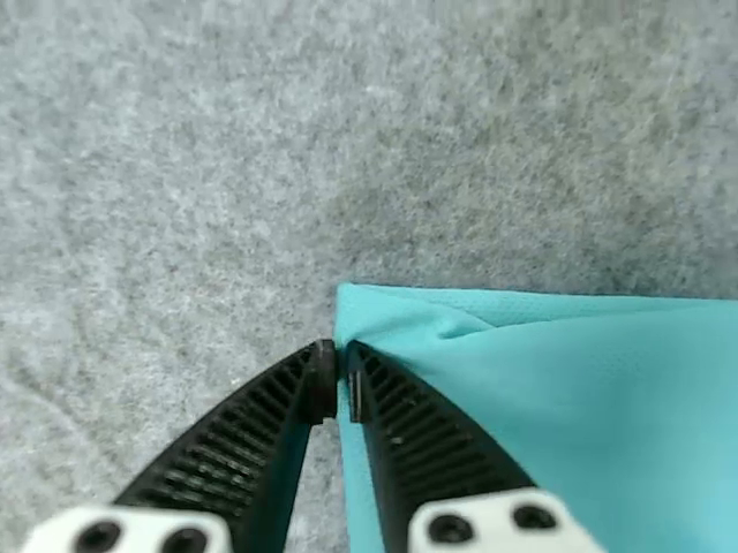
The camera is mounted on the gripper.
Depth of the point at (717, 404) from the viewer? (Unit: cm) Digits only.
12.7
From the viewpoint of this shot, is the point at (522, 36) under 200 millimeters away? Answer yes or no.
yes
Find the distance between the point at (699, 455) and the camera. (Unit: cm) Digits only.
13.0
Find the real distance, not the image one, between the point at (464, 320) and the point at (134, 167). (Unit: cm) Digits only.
8.2
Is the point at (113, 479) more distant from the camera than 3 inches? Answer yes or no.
yes
